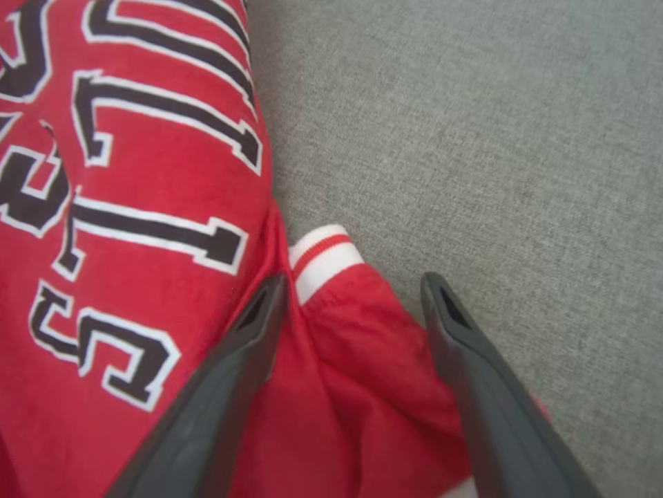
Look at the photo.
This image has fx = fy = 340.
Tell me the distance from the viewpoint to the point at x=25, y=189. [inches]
around 4.4 inches
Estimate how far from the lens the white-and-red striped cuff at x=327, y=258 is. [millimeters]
around 95 millimeters
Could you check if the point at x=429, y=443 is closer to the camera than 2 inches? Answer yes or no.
no
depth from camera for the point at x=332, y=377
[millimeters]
around 90 millimeters
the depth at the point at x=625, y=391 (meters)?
around 0.084 meters
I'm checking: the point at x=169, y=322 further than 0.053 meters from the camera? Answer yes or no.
yes
